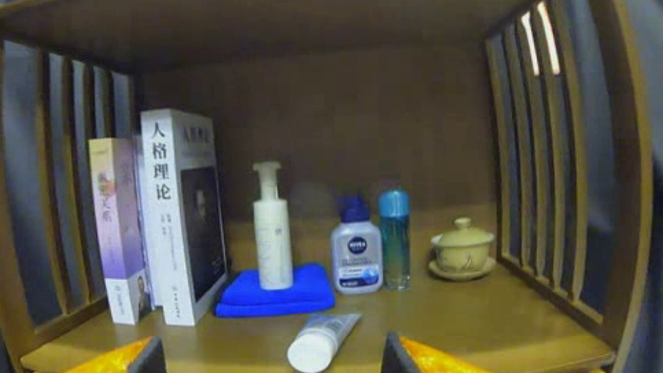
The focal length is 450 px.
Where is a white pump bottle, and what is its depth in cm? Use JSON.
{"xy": [265, 209], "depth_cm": 54.5}
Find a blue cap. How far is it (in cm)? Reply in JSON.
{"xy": [394, 202], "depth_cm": 52.2}
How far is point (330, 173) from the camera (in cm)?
63.3
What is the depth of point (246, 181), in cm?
64.8
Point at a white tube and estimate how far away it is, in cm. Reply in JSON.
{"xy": [315, 346], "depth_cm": 33.0}
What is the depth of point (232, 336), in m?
0.426
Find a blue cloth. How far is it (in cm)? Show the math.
Position in the image: (247, 302)
Endpoints: (221, 296), (330, 285)
Size in the image = sqrt((330 - 221)^2 + (296 - 285)^2) = 110 px
True size ≈ 12.7 cm
Distance = focal length * true size / size in the image = 450 * 12.7 / 110 = 52.0 cm
